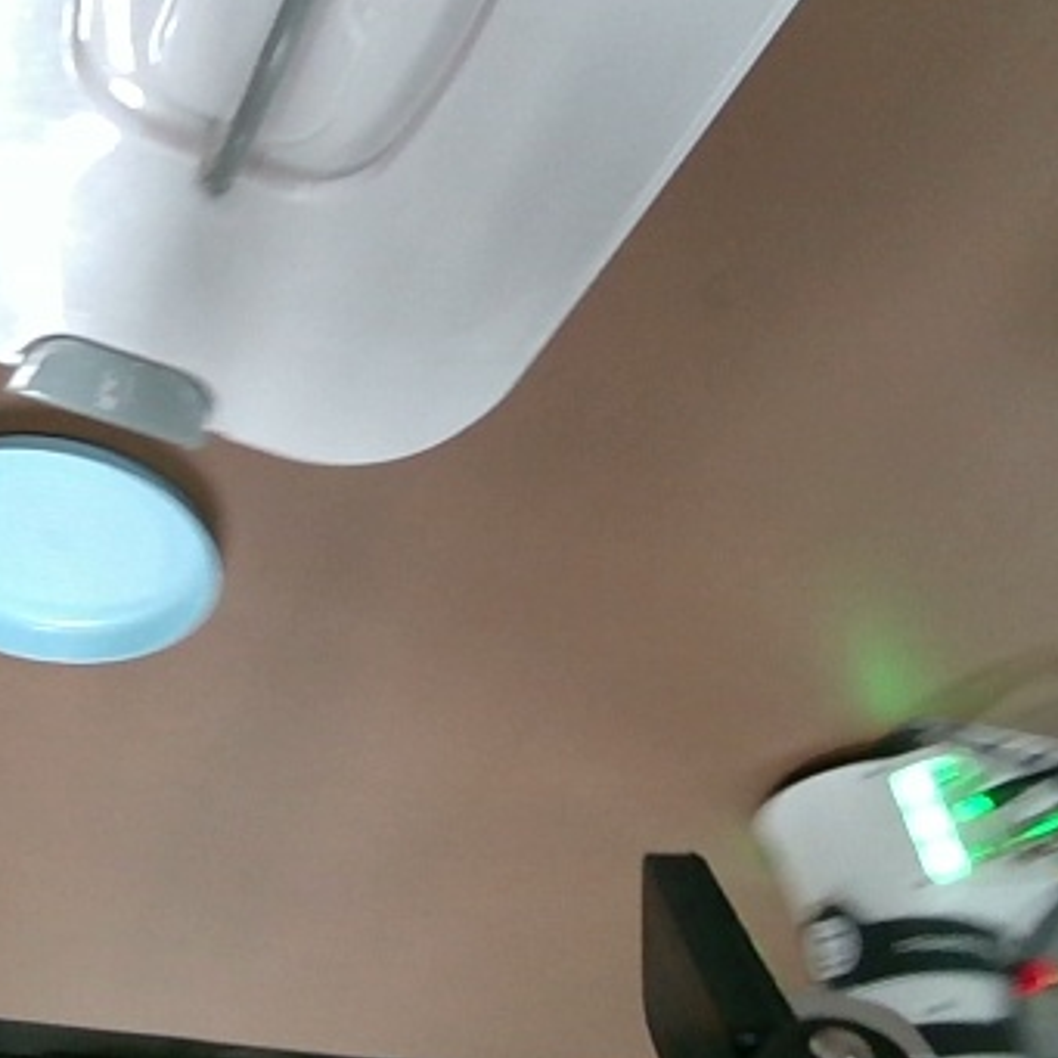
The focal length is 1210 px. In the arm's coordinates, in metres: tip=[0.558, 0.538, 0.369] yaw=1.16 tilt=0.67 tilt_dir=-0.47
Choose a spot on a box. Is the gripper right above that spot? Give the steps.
Box: pixel (302, 7)
Spot straight below the gripper: (348, 90)
Error right in the picture ≈ -0.011 m
Error up in the picture ≈ 0.025 m
Picture right, in the arm's axes = (cos(yaw), sin(yaw)) = (cos(1.16), sin(1.16)) = (0.399, 0.917)
Picture up, in the arm's axes = (-sin(yaw), cos(yaw)) = (-0.917, 0.399)
Move = error right × picture right + error up × picture up = -0.011 × (0.399, 0.917) + 0.025 × (-0.917, 0.399) = (-0.027, 0.000) m
Goal = tip + move = (0.558, 0.538) + (-0.027, 0.000) = (0.531, 0.538) m
Length of the move = √((-0.027)² + 0.000²) = 0.027 m
Lined up (within 0.02 m)? 0.027 ≥ 0.02, so no
